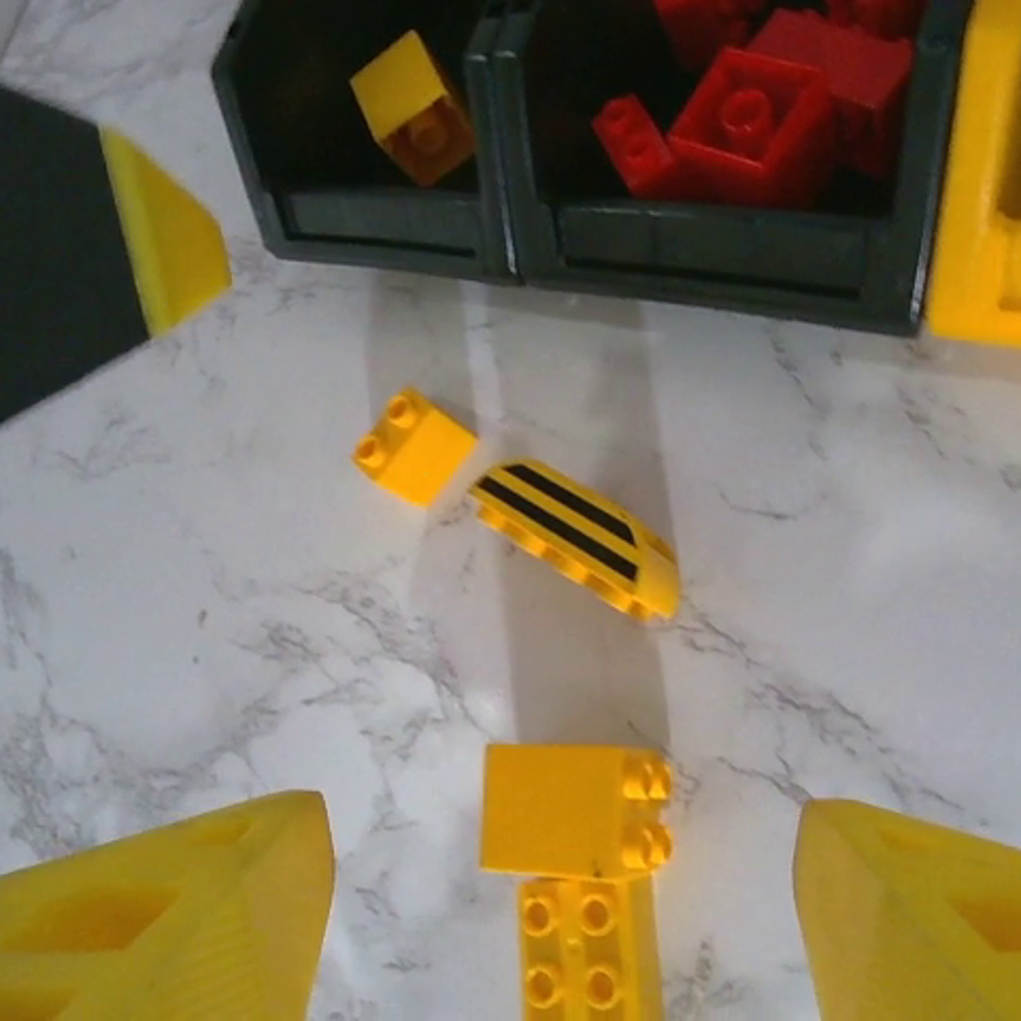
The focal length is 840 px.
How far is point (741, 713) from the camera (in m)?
0.227
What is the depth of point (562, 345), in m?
0.287
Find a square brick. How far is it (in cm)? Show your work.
Pixel: (571, 809)
Edge pixels: (484, 808), (663, 814)
Size in pixels = √((663 − 484)² + (814 − 808)²) = 179 px
Actual size ≈ 4.7 cm
Depth = focal length × actual size / size in pixels = 840 × 4.7 / 179 = 22.1 cm
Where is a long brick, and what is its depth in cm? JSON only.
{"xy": [586, 949], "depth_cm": 20.6}
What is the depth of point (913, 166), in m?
0.186
